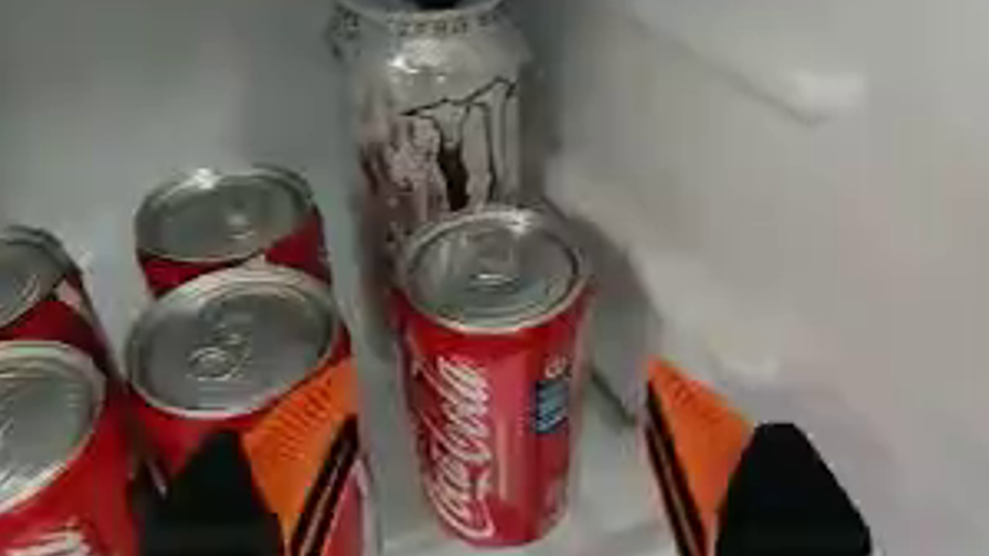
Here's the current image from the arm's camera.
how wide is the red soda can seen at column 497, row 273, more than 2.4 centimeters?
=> yes
